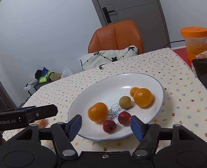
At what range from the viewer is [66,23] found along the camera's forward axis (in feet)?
5.254

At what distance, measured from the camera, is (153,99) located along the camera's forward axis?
23.2cm

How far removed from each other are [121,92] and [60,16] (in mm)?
1745

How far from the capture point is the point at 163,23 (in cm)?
144.1

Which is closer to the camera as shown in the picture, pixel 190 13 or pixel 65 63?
pixel 190 13

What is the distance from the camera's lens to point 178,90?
0.249 m

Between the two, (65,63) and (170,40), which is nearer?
(170,40)

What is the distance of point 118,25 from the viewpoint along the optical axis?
0.915m

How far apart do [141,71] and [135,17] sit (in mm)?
1422

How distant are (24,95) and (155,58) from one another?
278.1cm

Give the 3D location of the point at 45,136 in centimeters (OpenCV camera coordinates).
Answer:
(-4.6, 4.1, 8.2)

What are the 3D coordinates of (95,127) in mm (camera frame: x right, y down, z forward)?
(-17, 89, 245)

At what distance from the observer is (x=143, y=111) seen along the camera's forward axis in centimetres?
23.3

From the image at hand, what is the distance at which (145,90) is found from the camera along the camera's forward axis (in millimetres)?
234

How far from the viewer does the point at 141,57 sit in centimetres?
50.4

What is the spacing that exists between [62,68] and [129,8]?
54.50 inches

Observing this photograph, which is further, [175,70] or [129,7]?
[129,7]
